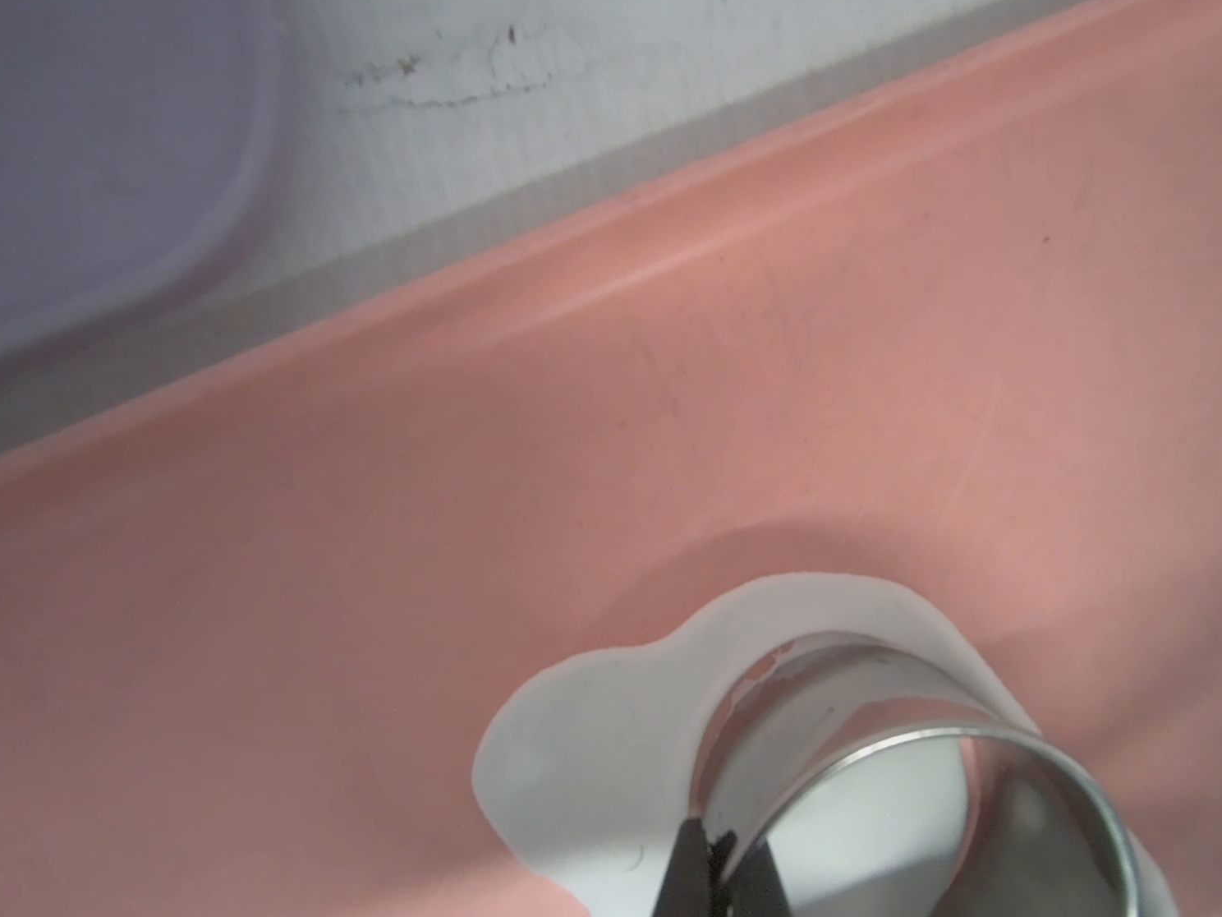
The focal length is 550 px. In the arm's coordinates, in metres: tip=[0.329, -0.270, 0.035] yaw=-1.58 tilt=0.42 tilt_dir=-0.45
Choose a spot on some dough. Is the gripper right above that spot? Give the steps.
Dough: at (586, 741)
Spot straight below the gripper: (665, 763)
Offset right in the image ≈ -0.015 m
Offset up in the image ≈ 0.005 m
Image right, in the arm's axes = (cos(yaw), sin(yaw)) = (cos(-1.58), sin(-1.58)) = (-0.009, -1.000)
Image up, in the arm's axes = (-sin(yaw), cos(yaw)) = (1.000, -0.009)
Move = offset right × image right + offset up × image up = -0.015 × (-0.009, -1.000) + 0.005 × (1.000, -0.009) = (0.005, 0.015) m
New position = tip + move = (0.329, -0.270) + (0.005, 0.015) = (0.334, -0.255) m
Distance to move = √(0.005² + 0.015²) = 0.016 m
Lined up (within 0.02 m)? 0.016 < 0.02, so yes
